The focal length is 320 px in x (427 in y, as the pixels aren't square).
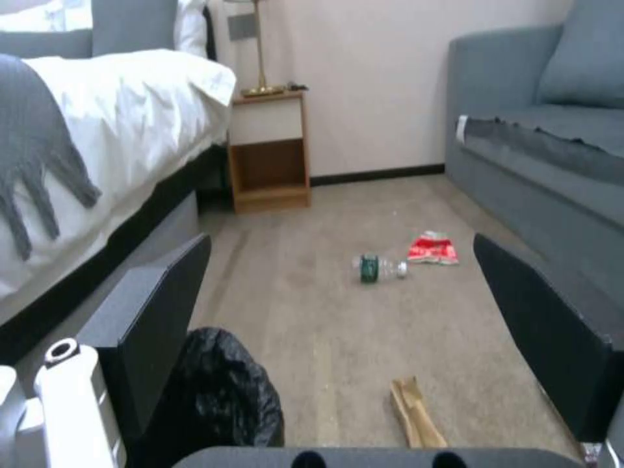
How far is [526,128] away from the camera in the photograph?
3.463ft

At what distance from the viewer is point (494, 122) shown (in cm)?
123.9

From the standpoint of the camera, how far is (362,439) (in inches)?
22.87

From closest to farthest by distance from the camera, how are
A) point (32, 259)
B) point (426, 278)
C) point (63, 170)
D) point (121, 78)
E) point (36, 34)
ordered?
1. point (32, 259)
2. point (63, 170)
3. point (121, 78)
4. point (426, 278)
5. point (36, 34)

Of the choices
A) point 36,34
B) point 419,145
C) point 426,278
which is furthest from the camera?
point 419,145

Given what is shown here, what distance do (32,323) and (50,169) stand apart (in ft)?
0.656

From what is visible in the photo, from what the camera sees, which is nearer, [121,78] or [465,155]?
[121,78]

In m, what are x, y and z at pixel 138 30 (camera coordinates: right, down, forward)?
(-0.779, -0.687, 1.389)

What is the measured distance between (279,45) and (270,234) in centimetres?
86.5

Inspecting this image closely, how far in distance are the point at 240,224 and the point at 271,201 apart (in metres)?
0.208

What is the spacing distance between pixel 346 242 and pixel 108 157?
2.774 ft

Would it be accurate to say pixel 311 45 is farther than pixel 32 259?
Yes

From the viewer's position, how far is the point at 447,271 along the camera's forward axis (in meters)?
1.027

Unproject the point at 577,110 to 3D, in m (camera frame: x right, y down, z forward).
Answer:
(1.043, -0.380, 1.257)

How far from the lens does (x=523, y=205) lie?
3.600 ft

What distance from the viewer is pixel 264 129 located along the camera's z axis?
5.107 ft

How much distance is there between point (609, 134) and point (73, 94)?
50.79 inches

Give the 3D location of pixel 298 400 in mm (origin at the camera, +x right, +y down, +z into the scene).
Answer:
(-34, 255, 665)

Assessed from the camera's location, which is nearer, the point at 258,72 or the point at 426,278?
the point at 426,278

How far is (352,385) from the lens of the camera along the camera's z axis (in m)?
0.685

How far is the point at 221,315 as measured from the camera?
945 mm

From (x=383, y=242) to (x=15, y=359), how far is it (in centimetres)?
106.8

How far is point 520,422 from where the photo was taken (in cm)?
57.5
